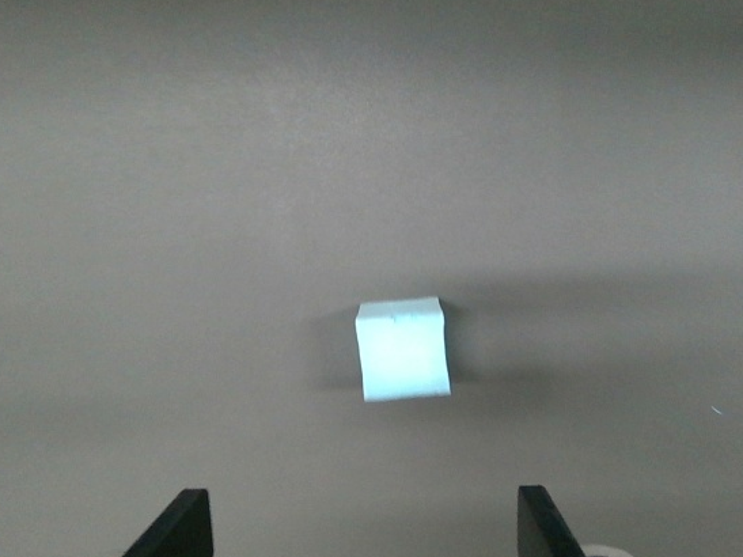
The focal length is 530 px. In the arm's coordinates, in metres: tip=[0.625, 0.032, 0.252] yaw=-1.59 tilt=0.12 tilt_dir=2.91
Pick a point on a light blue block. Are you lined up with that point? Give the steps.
Light blue block: at (400, 333)
Spot straight below the gripper: (391, 353)
Gap right in the picture ≈ 0.006 m
Gap up in the picture ≈ 0.014 m
Picture right, in the arm's axes = (cos(yaw), sin(yaw)) = (cos(-1.59), sin(-1.59)) = (-0.019, -1.000)
Picture up, in the arm's axes = (-sin(yaw), cos(yaw)) = (1.000, -0.019)
Move = gap right × picture right + gap up × picture up = 0.006 × (-0.019, -1.000) + 0.014 × (1.000, -0.019) = (0.014, -0.006) m
Goal = tip + move = (0.625, 0.032) + (0.014, -0.006) = (0.639, 0.026) m
Length of the move = √(0.014² + (-0.006)²) = 0.015 m
Lined up (within 0.02 m)? 0.015 < 0.02, so yes
